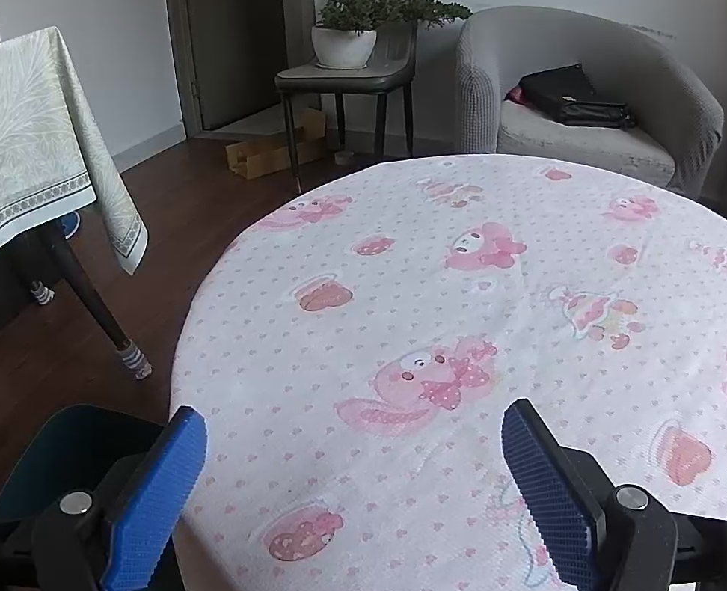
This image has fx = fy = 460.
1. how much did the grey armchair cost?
can't tell from the photo
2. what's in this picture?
a gripper with two blue pads is held over a round table covered in a pale cloth with pink cartoon prints, with chairs in the background.
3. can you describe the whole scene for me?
a round table with a pink and white cartoon tablecloth fills most of the view, with a gripper's two blue-padded fingers in front of it. behind it are a grey armchair with a black bag on it and a dark chair holding a plant in a white pot. on the left, another table with a patterned cloth stands on the dark reddish-brown floor.
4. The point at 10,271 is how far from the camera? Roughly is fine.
The camera sees the point at 10,271 at a depth of 1.03 m.
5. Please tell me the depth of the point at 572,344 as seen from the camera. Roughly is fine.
The estimated depth of the point at 572,344 from the camera is 0.23 m.
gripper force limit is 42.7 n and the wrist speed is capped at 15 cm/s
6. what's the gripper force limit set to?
the gripper force limit is 42.7 n.
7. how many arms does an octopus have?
eight arms
